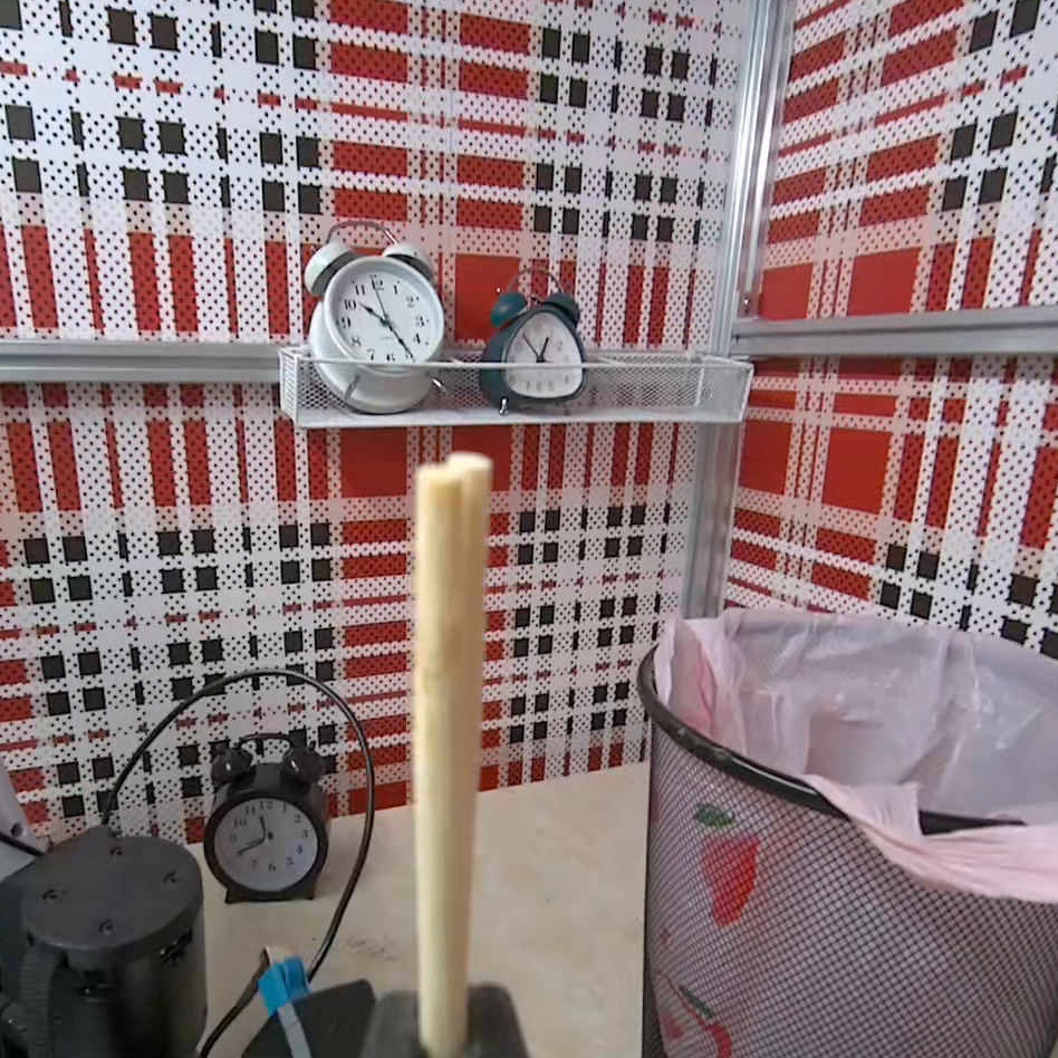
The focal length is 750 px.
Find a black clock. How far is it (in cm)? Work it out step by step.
Position in the image: (261, 824)
Edge pixels: (261, 763), (268, 901)
Size in pixels = √((268 − 261)² + (901 − 763)²) = 138 px
Actual size ≈ 11.5 cm
Distance = focal length × actual size / size in pixels = 750 × 11.5 / 138 = 62.5 cm
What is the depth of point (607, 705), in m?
0.94
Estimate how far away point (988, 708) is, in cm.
42.5
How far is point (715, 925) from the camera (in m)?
0.37
